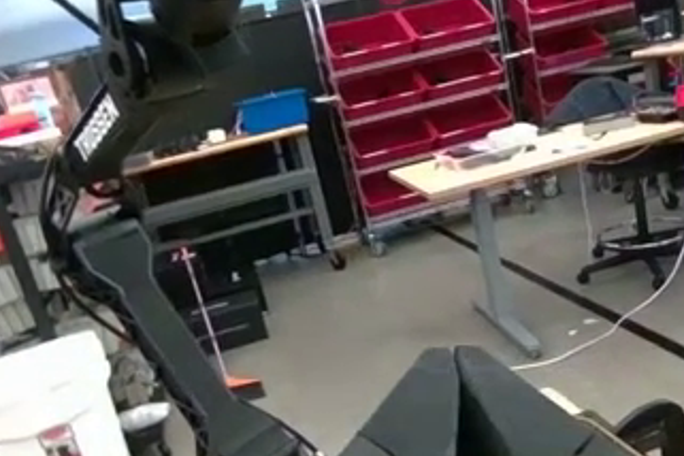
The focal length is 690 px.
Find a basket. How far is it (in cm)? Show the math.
Position in the image: (452, 20)
Opposite edges: (412, 30), (486, 12)
Span in the image = sqrt((486 - 412)^2 + (30 - 12)^2) = 76 px
Actual span ≈ 52.3 cm
Distance = focal length * actual span / span in the image = 690 * 52.3 / 76 = 474.8 cm
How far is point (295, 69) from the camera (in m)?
4.413
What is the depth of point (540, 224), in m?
4.375
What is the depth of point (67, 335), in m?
2.472
